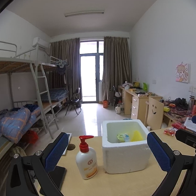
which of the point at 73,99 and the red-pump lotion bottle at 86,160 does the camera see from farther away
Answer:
The point at 73,99
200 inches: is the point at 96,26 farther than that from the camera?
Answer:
No
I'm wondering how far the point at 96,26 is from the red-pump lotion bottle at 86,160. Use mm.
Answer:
3946 millimeters
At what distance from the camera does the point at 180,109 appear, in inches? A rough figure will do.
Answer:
34 inches
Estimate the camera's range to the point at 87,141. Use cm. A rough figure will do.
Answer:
51 centimeters
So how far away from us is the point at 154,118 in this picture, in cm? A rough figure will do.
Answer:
102 centimeters
